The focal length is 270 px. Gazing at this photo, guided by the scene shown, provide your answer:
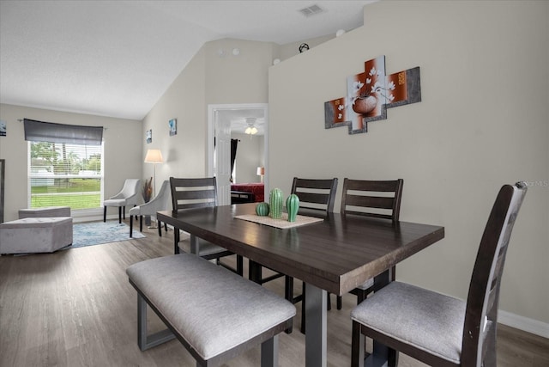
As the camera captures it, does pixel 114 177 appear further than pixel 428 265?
Yes

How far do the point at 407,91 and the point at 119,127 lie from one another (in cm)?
614

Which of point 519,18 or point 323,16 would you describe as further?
point 323,16

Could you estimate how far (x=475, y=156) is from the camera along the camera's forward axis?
6.22 feet

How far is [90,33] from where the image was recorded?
348 cm

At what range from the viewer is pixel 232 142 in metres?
8.14

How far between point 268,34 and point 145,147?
418cm

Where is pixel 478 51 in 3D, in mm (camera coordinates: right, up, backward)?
(1432, 923, -1870)

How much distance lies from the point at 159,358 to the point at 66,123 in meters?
5.89

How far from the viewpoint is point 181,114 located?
462 cm

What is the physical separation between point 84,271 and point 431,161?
3.48m

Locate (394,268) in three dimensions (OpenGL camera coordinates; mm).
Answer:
(629, -447, -1399)

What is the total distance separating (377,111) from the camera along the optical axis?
2.41m

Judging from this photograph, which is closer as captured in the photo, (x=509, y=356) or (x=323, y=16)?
(x=509, y=356)

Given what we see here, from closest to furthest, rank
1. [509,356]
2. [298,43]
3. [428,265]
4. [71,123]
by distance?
[509,356] < [428,265] < [298,43] < [71,123]

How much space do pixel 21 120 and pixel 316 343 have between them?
660 cm

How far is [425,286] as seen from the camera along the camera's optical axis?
220 centimetres

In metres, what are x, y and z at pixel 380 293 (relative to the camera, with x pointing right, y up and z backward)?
(0.45, -0.47, -1.13)

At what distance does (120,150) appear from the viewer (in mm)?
6160

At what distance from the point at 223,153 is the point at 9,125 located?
414 cm

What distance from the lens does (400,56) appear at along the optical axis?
2271 mm

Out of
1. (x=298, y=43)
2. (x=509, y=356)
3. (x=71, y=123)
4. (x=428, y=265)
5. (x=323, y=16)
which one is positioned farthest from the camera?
(x=71, y=123)

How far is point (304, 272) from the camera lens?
798 mm
